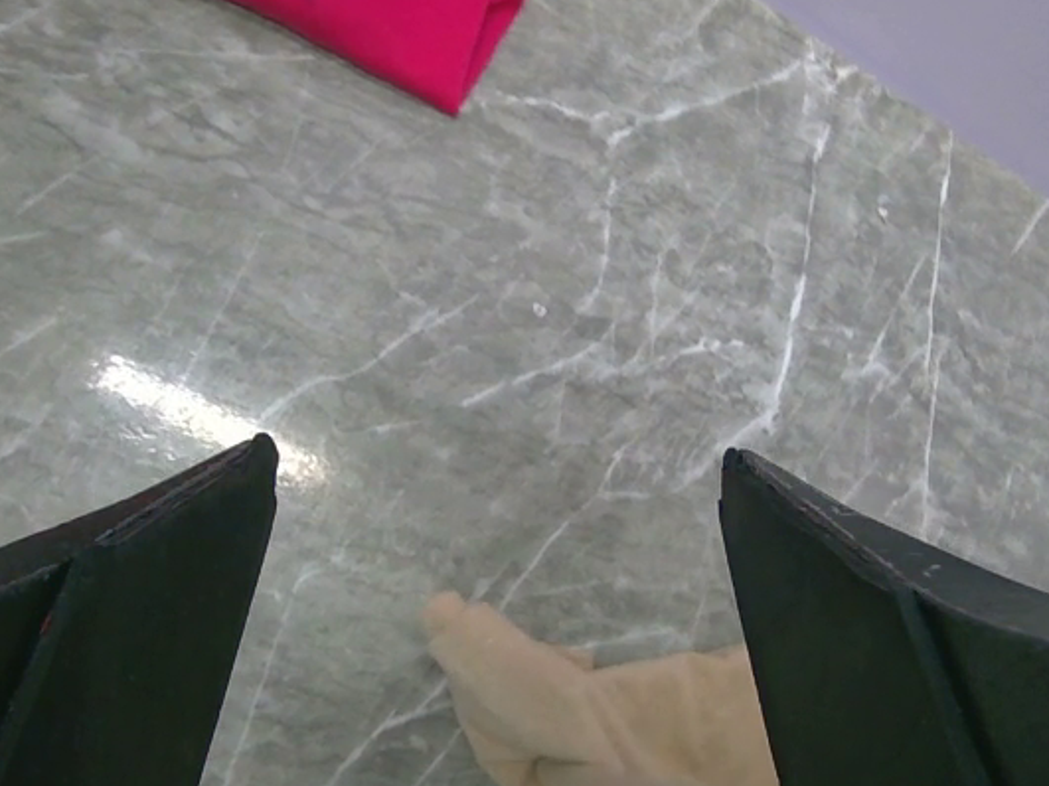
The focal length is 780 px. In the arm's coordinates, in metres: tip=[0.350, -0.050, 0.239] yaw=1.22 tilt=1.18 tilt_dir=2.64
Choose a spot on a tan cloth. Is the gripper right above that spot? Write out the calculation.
Tan cloth: at (645, 749)
Where the gripper would land: (347, 529)
Error right in the image ≈ 0.139 m
Error up in the image ≈ -0.095 m
Image right, in the arm's axes = (cos(yaw), sin(yaw)) = (cos(1.22), sin(1.22)) = (0.344, 0.939)
Image up, in the arm's axes = (-sin(yaw), cos(yaw)) = (-0.939, 0.344)
Move = error right * image right + error up * image up = 0.139 * (0.344, 0.939) + (-0.095) * (-0.939, 0.344) = (0.137, 0.098) m
Goal = tip + move = (0.350, -0.050) + (0.137, 0.098) = (0.487, 0.048) m
Length of the move = sqrt(0.137^2 + 0.098^2) = 0.168 m
Lined up (within 0.02 m)? 0.168 >= 0.02, so no
